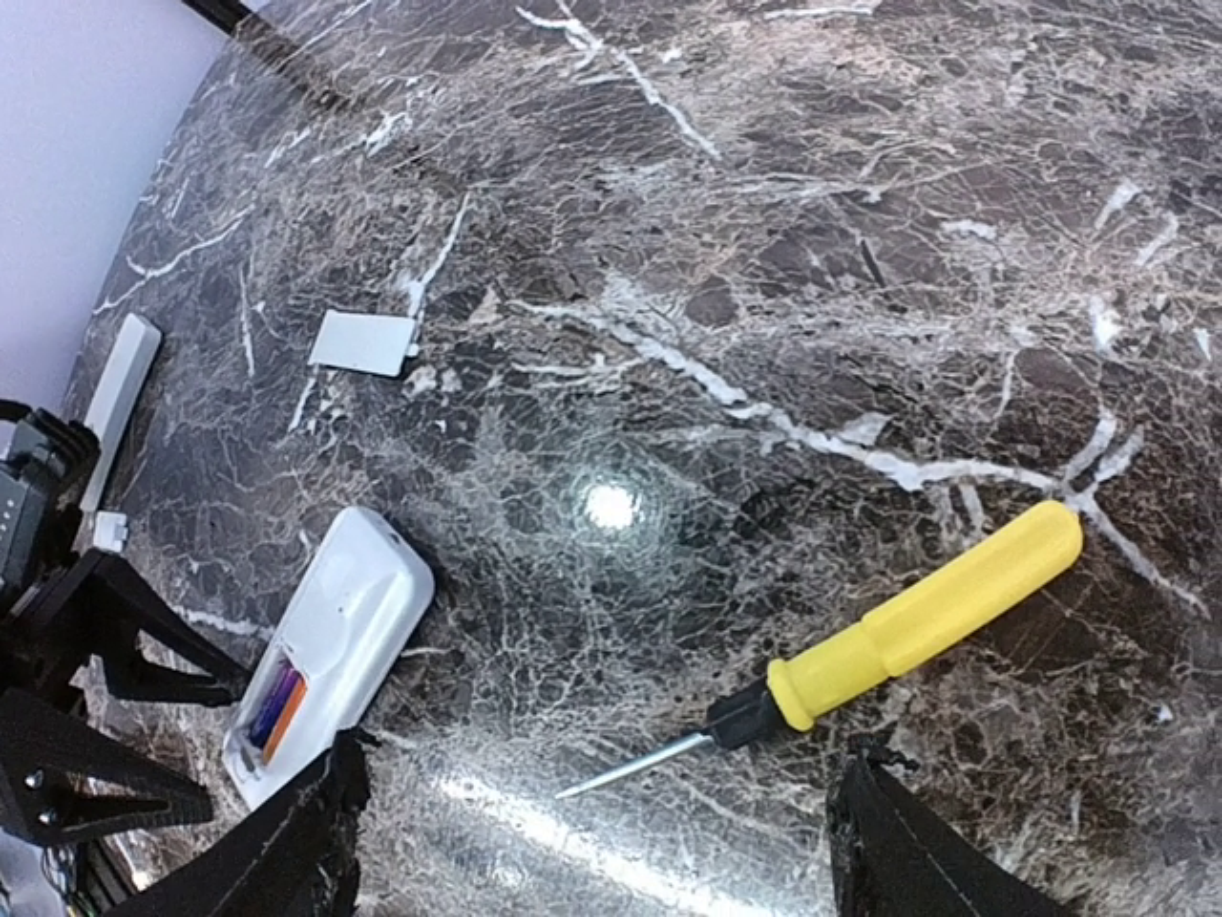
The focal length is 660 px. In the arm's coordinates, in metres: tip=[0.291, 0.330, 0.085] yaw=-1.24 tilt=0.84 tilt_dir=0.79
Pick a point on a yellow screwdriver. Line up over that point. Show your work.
Yellow screwdriver: at (1028, 553)
Where the gripper would land: (706, 740)
Error right in the picture ≈ 0.078 m
Error up in the picture ≈ 0.038 m
Picture right, in the arm's axes = (cos(yaw), sin(yaw)) = (cos(-1.24), sin(-1.24)) = (0.325, -0.946)
Picture up, in the arm's axes = (-sin(yaw), cos(yaw)) = (0.946, 0.325)
Move = error right · picture right + error up · picture up = 0.078 · (0.325, -0.946) + 0.038 · (0.946, 0.325) = (0.061, -0.061) m
Goal = tip + move = (0.291, 0.330) + (0.061, -0.061) = (0.352, 0.269) m
Length of the move = √(0.061² + (-0.061)²) = 0.086 m
Lined up already (within 0.02 m)? 0.086 ≥ 0.02, so no
